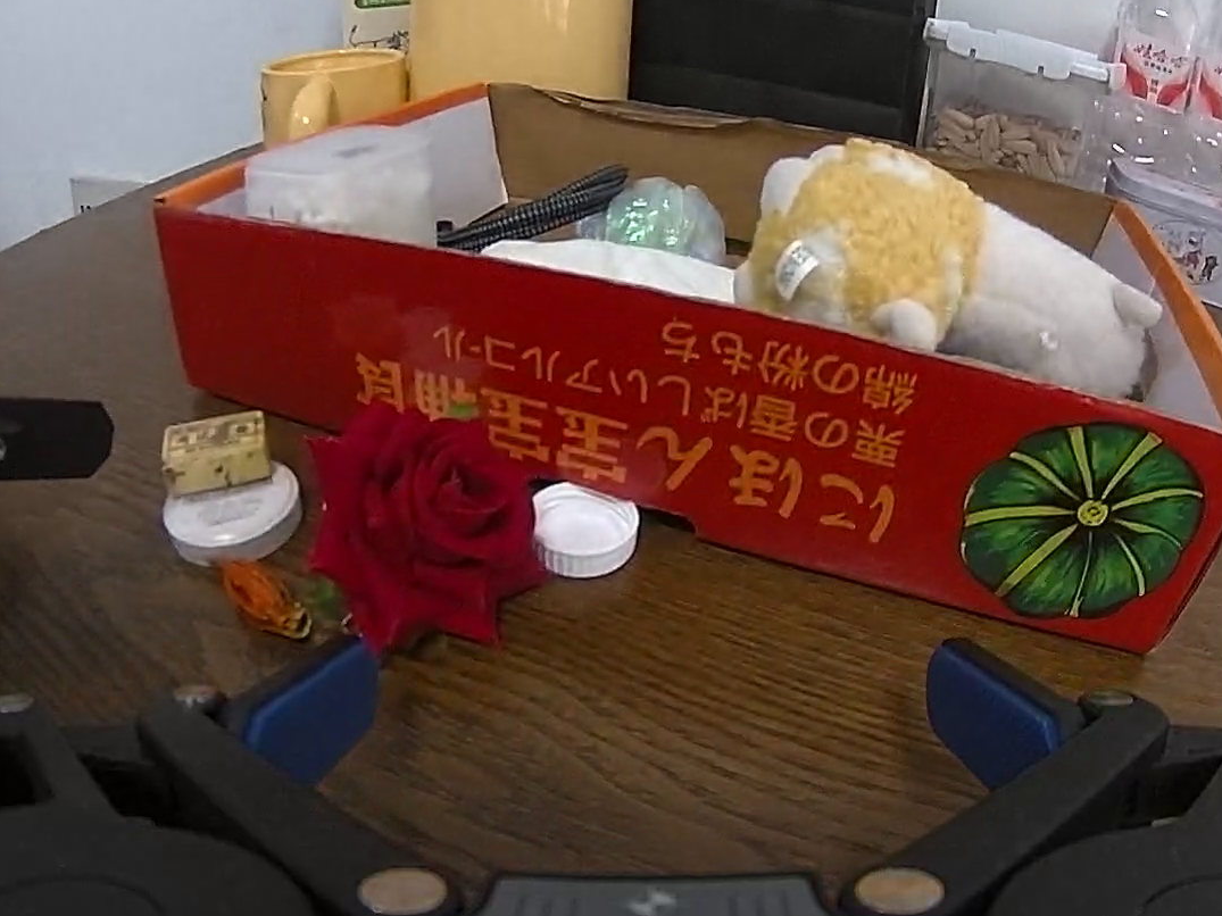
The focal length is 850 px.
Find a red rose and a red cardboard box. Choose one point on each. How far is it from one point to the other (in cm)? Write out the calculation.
Red rose: at (429, 518), depth: about 17.7 cm
Red cardboard box: at (979, 488), depth: about 18.8 cm
Offset across the image: about 12.4 cm
Depth offset = 18.8 - 17.7 = 1.1 cm
Total distance = sqrt(offset across the image^2 + depth offset^2) = sqrt(12.4^2 + 1.1^2) = 12.4 cm
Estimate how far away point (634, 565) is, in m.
0.220
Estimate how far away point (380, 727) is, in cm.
17.0
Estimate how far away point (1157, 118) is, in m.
0.475
